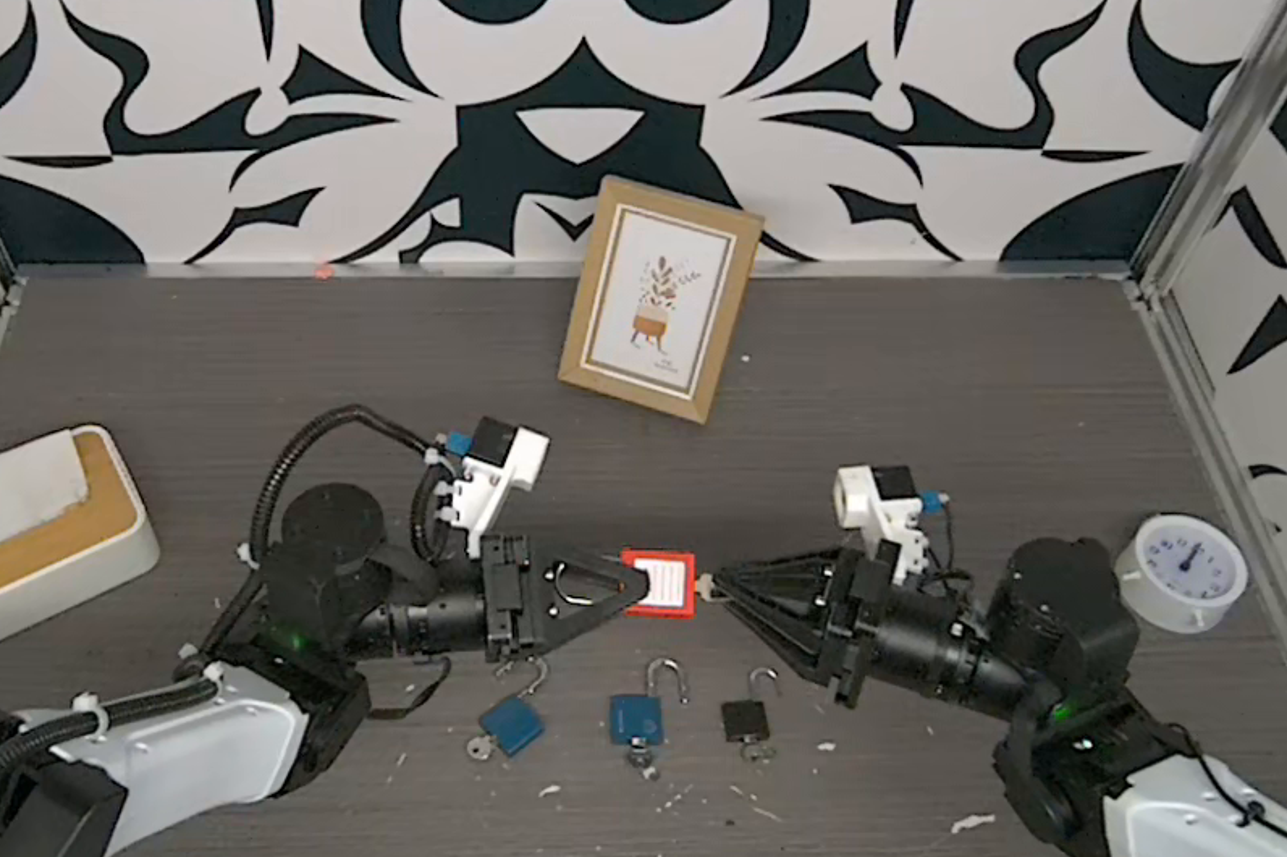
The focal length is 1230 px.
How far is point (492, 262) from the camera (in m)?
1.28
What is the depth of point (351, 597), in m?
0.68
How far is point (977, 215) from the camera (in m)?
1.25
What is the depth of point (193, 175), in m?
1.19
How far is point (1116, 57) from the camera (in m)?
1.11
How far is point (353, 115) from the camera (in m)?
1.15
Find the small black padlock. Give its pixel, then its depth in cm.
(746, 720), 93.7 cm
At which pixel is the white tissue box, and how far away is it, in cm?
(12, 544), 97.5 cm
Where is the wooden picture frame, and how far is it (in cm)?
(662, 285), 109.0 cm
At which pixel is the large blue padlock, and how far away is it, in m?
(516, 721), 0.938 m
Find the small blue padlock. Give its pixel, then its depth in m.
(636, 718), 0.932 m
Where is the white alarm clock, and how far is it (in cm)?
(1179, 569), 100.0 cm
